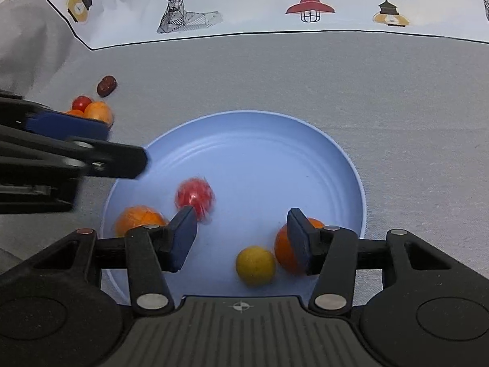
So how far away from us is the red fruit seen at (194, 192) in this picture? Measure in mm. 222 mm
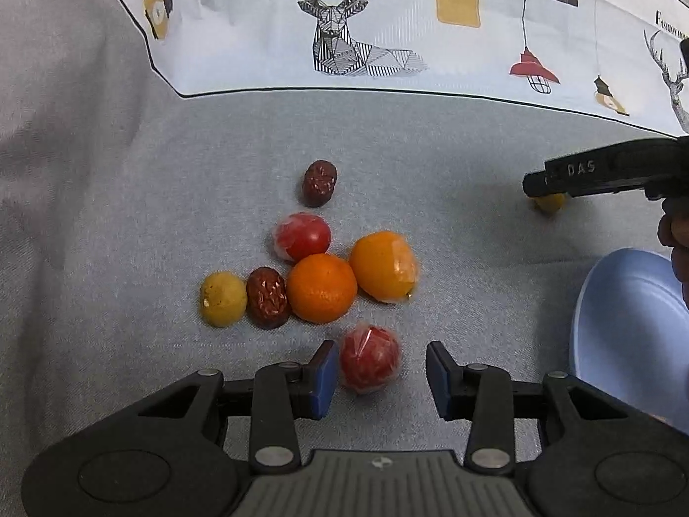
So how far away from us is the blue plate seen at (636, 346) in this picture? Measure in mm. 217 mm
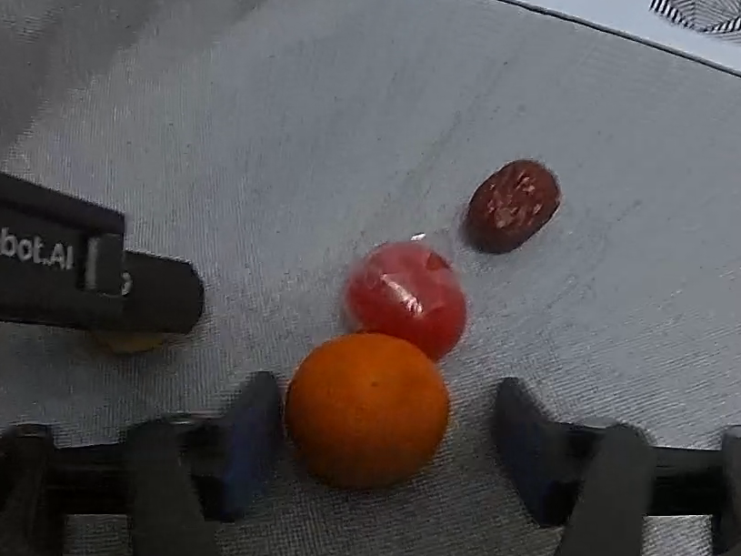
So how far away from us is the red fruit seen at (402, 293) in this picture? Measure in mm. 172 mm
